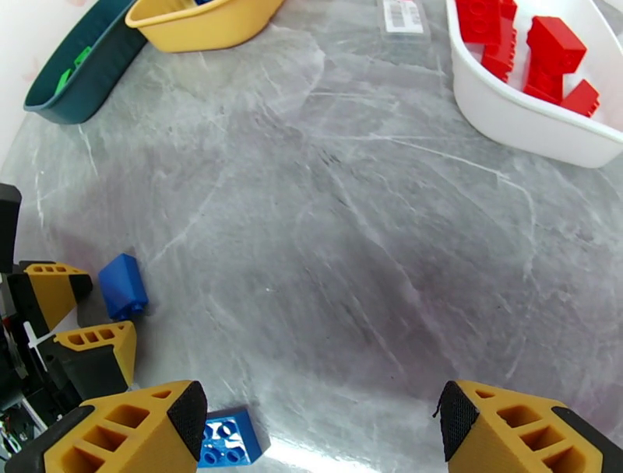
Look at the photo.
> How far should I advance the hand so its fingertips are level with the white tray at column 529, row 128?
Roughly 10.9 cm
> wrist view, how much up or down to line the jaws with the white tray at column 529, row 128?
Up by 7.1 cm
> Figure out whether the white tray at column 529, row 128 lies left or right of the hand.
Right
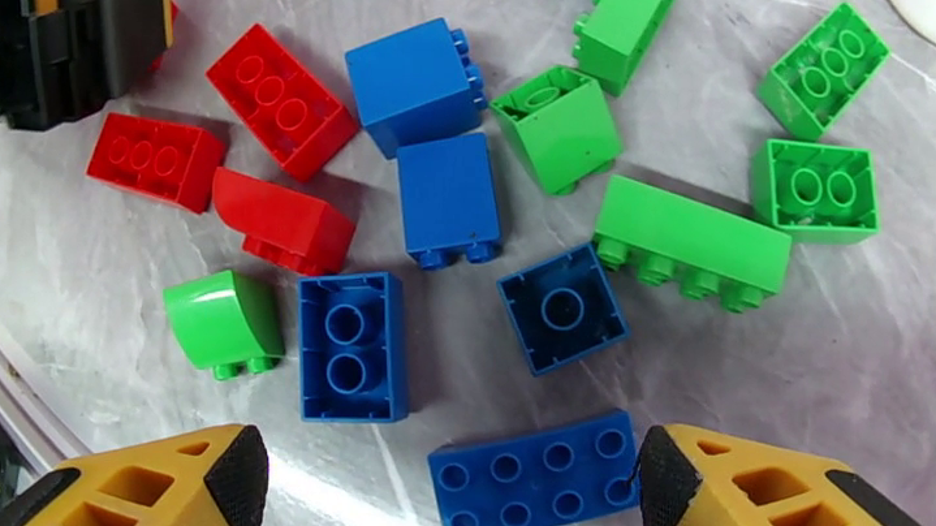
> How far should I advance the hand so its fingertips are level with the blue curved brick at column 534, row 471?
Roughly 3.3 cm
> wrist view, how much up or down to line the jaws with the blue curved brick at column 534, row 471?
Down by 5.8 cm
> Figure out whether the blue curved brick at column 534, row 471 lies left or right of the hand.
Right
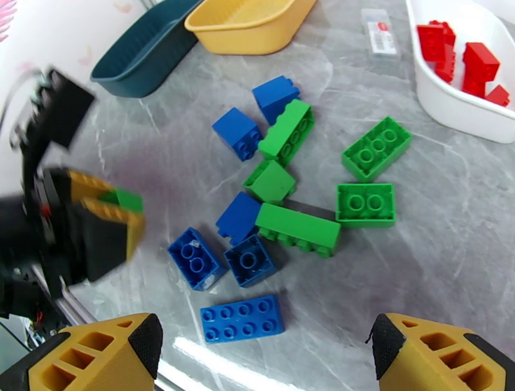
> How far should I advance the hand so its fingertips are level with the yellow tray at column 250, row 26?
Roughly 27.6 cm
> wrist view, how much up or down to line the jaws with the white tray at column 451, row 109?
Up by 6.9 cm
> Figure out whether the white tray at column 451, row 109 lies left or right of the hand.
Right
